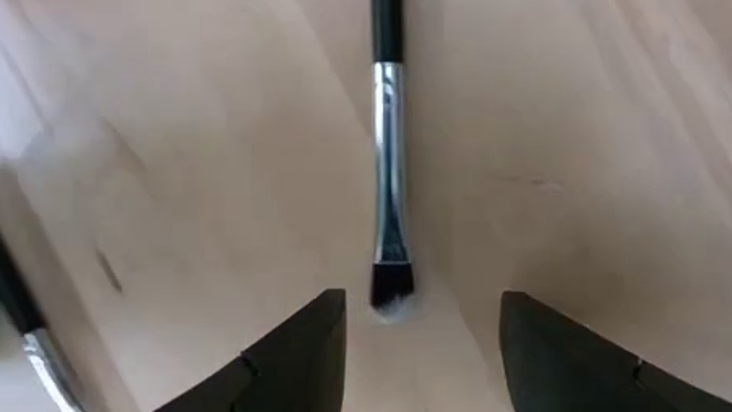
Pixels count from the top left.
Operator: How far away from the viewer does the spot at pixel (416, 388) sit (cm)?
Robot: 11.5
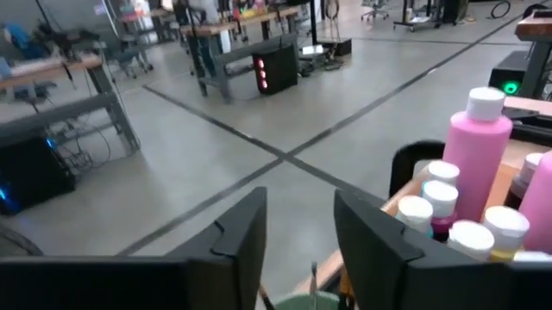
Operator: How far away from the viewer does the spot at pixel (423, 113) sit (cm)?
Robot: 228.3
